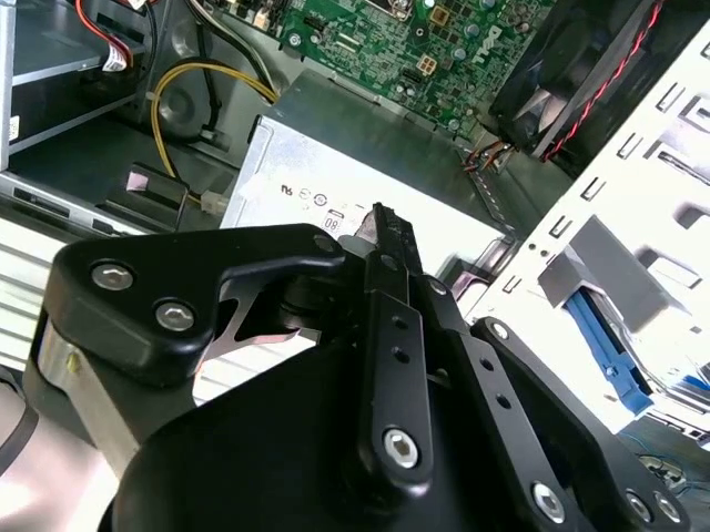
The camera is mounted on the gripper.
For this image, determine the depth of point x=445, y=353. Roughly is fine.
Maybe 0.10 m.

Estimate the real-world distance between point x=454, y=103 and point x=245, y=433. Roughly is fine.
Best guess: 0.31 m.

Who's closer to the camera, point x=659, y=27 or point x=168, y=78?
Point x=659, y=27, by the look of it.

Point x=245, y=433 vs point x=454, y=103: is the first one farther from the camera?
no

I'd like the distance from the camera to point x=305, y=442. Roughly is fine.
About 0.07 m from the camera.

